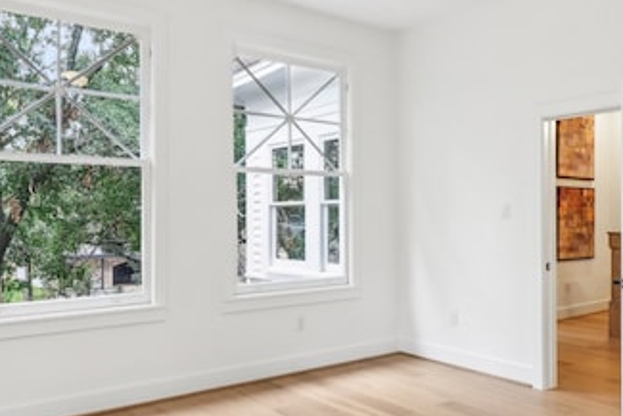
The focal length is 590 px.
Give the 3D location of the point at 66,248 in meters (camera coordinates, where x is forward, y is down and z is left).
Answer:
(3.93, 0.27, 1.63)

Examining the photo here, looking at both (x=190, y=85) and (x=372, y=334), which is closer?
(x=190, y=85)

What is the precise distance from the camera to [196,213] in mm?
4371

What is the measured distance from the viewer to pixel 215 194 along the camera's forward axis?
4.47 meters

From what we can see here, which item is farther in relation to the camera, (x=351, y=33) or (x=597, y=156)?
(x=597, y=156)

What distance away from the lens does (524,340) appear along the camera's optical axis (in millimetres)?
4527

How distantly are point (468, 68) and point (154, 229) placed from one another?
2897mm

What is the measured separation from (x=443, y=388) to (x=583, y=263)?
398 cm

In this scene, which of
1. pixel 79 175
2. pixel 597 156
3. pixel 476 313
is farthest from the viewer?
pixel 597 156

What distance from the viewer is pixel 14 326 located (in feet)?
11.7

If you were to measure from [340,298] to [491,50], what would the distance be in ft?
7.95

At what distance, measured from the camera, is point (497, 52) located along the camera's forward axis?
480 centimetres

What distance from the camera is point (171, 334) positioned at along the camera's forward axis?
421cm

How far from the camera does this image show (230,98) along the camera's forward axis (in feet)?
15.0

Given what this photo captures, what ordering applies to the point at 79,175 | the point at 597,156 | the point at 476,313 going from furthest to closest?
the point at 597,156 → the point at 476,313 → the point at 79,175

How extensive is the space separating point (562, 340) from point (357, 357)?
2.32 m

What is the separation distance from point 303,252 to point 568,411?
7.98 ft

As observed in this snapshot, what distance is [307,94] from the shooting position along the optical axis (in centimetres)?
525

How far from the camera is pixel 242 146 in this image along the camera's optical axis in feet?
15.7

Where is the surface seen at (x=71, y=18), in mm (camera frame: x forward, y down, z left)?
(3947, -1239, 1572)

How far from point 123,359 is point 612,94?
3.82 m

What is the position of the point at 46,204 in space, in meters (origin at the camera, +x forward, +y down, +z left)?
(3.86, -0.02, 1.72)

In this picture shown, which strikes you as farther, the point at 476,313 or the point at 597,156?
the point at 597,156
